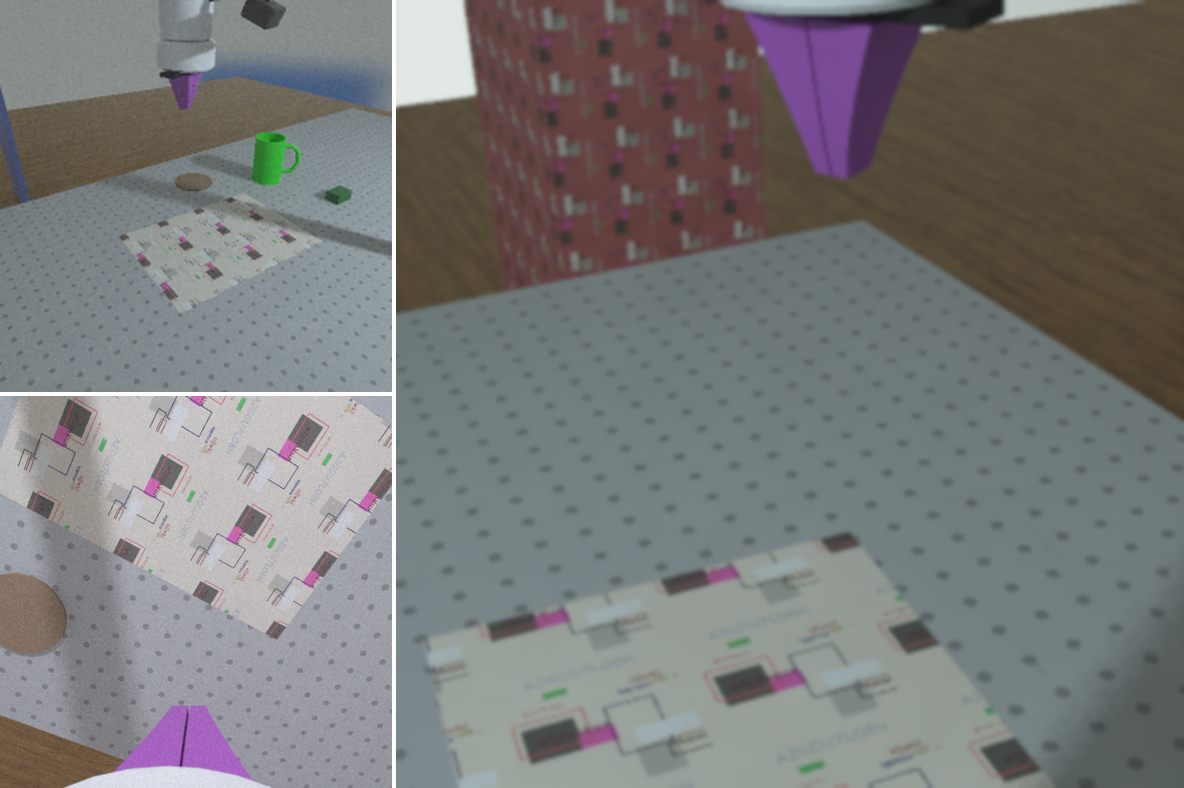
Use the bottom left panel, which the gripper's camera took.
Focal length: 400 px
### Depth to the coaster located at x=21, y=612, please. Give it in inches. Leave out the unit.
15.5

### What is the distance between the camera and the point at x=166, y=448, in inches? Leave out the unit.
12.9

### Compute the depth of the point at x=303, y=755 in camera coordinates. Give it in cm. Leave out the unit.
45.4

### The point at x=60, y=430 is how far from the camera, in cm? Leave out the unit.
32.8

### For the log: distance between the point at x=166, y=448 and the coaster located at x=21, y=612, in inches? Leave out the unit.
8.3

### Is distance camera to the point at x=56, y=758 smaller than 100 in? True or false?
true

